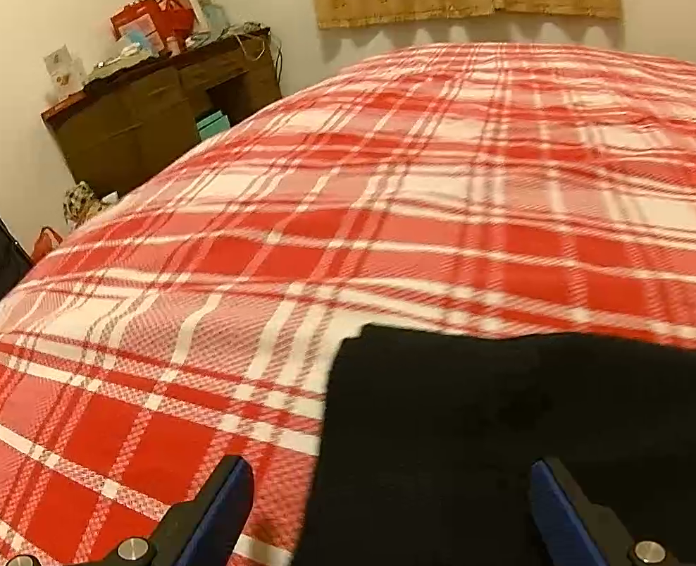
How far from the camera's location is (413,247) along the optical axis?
22.2cm

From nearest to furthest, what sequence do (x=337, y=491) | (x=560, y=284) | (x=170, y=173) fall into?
(x=337, y=491) < (x=560, y=284) < (x=170, y=173)

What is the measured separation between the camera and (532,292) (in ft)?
0.591

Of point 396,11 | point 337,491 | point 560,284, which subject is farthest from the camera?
point 396,11

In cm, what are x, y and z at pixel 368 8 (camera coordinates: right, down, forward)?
(6.9, -142.1, 190.5)

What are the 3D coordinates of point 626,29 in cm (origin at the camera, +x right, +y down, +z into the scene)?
(129.8, -132.2, 154.5)

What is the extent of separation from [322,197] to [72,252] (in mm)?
211

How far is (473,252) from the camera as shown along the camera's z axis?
21.2 centimetres

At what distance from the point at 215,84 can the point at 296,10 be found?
0.692m

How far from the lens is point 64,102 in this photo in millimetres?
1390

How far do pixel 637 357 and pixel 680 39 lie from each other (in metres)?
2.370

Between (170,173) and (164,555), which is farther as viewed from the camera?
(170,173)

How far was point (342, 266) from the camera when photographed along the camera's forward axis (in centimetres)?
21.4

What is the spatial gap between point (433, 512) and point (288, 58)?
2582 millimetres

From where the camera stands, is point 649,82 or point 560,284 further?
point 649,82

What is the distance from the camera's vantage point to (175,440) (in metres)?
0.143

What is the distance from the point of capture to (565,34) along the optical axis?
1703 mm

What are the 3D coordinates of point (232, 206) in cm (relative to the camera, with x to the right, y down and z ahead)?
(-8.0, -5.4, 29.1)

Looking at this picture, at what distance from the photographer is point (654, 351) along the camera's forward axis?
116 mm

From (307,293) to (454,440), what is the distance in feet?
0.330

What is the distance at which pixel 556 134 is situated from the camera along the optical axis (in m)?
0.356

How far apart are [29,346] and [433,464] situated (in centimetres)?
22.7

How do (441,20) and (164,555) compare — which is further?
(441,20)
